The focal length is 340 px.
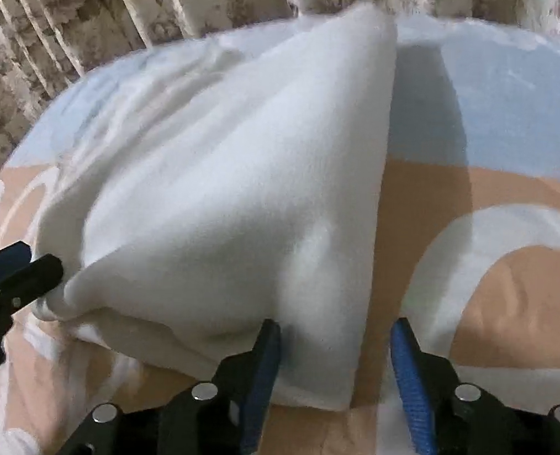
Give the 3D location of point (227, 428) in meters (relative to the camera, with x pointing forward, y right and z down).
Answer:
(0.069, -0.014, 0.046)

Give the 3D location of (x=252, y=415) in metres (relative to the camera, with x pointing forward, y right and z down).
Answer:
(0.075, -0.008, 0.046)

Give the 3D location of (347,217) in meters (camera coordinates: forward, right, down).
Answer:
(0.129, 0.026, -0.004)

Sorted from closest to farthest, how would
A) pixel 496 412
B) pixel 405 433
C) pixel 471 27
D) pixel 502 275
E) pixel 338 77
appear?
1. pixel 496 412
2. pixel 405 433
3. pixel 502 275
4. pixel 338 77
5. pixel 471 27

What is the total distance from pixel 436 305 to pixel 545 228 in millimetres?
75

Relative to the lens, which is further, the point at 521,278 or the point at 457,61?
the point at 457,61

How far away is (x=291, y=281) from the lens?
126 millimetres

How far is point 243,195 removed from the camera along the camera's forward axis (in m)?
0.134

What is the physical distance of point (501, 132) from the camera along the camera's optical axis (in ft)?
0.599

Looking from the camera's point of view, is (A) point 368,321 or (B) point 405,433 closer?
(B) point 405,433

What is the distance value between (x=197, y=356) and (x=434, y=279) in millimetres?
113

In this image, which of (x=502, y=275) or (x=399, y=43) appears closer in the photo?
(x=502, y=275)

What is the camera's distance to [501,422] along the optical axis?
0.179 ft

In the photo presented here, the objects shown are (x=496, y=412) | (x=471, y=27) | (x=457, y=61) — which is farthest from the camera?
(x=471, y=27)

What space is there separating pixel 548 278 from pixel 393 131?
13.1 centimetres

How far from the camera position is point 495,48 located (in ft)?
0.803

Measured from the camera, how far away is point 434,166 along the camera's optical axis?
7.08 inches

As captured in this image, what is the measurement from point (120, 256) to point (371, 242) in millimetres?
110

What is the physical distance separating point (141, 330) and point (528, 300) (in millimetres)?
181

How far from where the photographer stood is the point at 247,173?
140mm

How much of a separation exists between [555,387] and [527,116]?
0.610ft

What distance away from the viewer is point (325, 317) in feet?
0.388

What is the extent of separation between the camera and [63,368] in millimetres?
172
